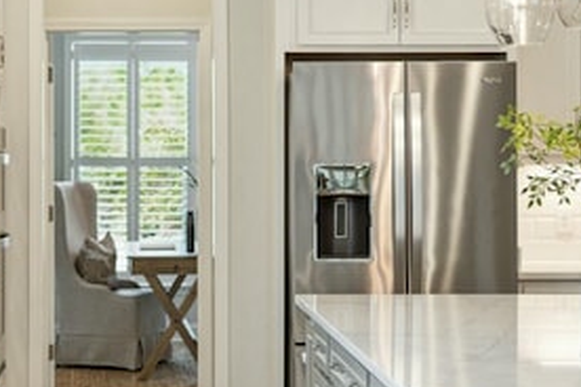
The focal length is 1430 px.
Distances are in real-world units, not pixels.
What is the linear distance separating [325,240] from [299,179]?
10.7 inches

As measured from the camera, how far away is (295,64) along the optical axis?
19.2 feet

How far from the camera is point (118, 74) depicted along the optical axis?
33.8 ft

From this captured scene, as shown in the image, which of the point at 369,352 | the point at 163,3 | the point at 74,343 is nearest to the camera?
the point at 369,352

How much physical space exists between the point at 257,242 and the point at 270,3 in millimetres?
1084

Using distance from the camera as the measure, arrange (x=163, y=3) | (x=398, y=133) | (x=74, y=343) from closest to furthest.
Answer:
(x=398, y=133) → (x=163, y=3) → (x=74, y=343)

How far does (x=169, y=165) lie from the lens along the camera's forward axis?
1034 cm

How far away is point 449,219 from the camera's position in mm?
5849

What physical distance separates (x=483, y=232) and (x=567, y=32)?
1.05 metres

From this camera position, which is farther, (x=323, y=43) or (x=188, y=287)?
(x=188, y=287)

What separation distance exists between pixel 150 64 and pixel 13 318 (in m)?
4.27

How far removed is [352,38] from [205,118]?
4.70ft

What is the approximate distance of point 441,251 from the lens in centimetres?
585

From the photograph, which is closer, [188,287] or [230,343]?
[230,343]

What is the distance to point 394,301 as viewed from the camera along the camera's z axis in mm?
4880

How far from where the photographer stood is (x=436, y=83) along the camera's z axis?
19.1 feet

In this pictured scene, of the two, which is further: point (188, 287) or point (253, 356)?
point (188, 287)

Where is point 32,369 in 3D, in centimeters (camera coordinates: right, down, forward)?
(-115, 79, 633)

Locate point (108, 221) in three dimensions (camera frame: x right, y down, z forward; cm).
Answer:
(-132, 21, 1029)

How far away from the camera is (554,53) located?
6.29m

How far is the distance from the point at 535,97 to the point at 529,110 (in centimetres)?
6

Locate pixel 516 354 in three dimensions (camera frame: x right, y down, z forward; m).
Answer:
(0.57, 0.41, 3.68)

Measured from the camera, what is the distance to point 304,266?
585 cm
